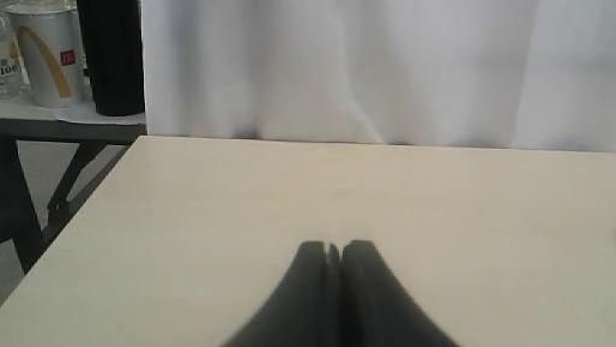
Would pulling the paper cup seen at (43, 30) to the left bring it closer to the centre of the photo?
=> no
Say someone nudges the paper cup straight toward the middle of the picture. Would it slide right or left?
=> right
